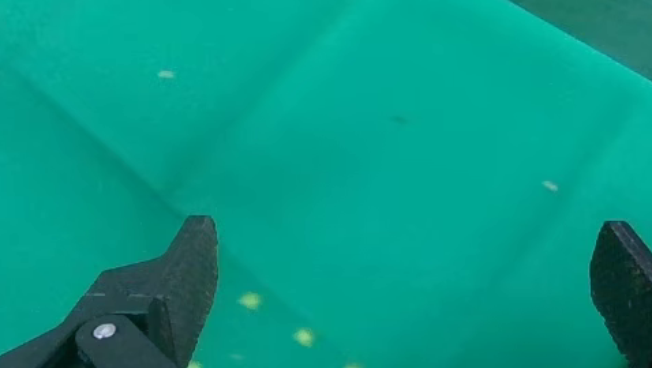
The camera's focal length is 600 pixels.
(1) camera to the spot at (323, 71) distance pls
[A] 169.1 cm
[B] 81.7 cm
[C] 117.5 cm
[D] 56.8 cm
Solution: D
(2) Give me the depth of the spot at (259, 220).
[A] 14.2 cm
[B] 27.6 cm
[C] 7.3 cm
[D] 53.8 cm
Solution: D
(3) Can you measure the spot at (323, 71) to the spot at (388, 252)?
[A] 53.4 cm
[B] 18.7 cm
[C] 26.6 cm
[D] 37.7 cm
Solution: B
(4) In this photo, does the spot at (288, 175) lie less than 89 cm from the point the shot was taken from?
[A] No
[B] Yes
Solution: B
